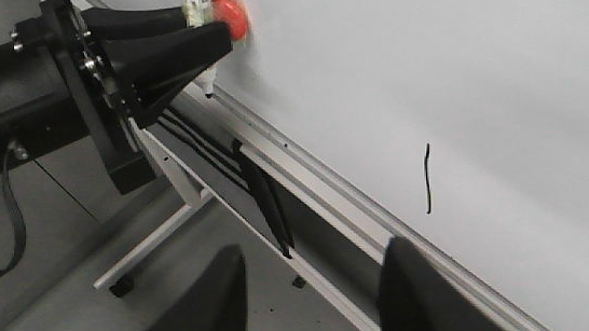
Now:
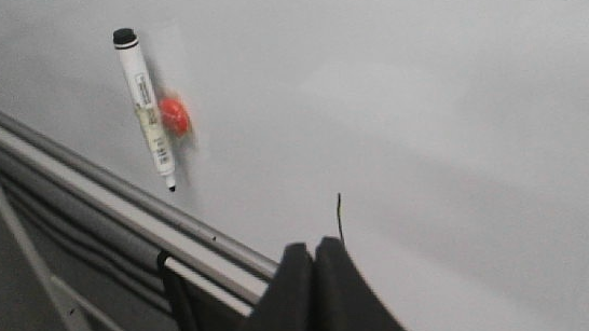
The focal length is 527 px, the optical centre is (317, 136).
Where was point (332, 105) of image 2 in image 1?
[431, 45]
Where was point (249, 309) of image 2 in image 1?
[323, 210]
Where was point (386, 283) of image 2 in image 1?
[478, 241]
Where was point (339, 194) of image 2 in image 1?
[429, 145]
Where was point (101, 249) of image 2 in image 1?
[181, 122]
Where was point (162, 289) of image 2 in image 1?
[239, 170]
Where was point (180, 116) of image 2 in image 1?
[239, 21]
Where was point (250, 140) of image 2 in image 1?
[323, 63]
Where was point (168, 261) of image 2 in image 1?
[243, 149]
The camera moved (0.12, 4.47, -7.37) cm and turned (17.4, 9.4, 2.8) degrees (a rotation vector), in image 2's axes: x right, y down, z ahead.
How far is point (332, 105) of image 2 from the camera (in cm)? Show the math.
Match in image 1: (431, 45)
Lens distortion: small
Corrected for the turn = (431, 45) rotated by (-17.4, -9.4, -2.8) degrees = (341, 204)
Disparity in y = 204 − 105 = 99 px
Pixels from centre = 204 − 136 = 68 px
Depth = (focal length × move down − pixels from centre × move ahead) / disparity = (527 × 4.47 − 68 × (-7.37)) / 99 = (2355.69 − (-501.16)) / 99 = 2856.85 / 99 = 28.9 cm
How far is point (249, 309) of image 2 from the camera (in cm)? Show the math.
Match in image 1: (323, 210)
Lens distortion: small
Corrected for the turn = (323, 210) rotated by (-17.4, -9.4, -2.8) degrees = (240, 390)
Disparity in y = 390 − 309 = 81 px
Pixels from centre = 390 − 136 = 254 px
Depth = (focal length × move down − pixels from centre × move ahead) / disparity = (527 × 4.47 − 254 × (-7.37)) / 81 = (2355.69 − (-1871.98)) / 81 = 4227.67 / 81 = 52.2 cm
